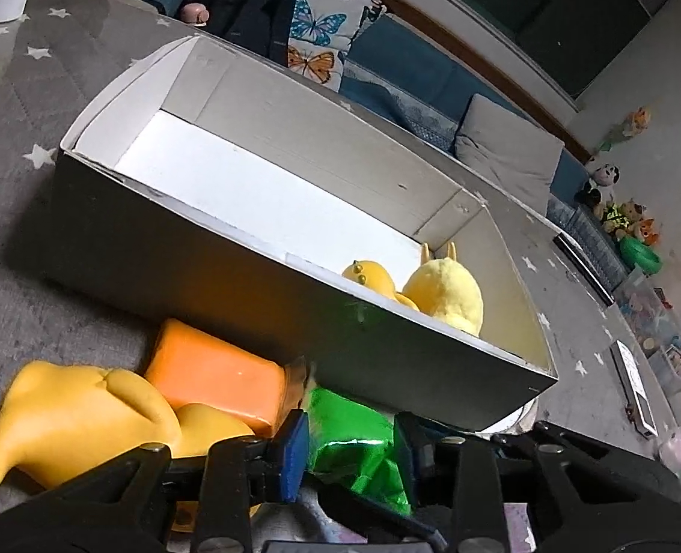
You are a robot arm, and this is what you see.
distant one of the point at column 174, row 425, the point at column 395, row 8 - The point at column 395, row 8
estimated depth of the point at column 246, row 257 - 16.5 centimeters
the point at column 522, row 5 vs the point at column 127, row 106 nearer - The point at column 127, row 106
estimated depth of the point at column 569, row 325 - 51.2 centimeters
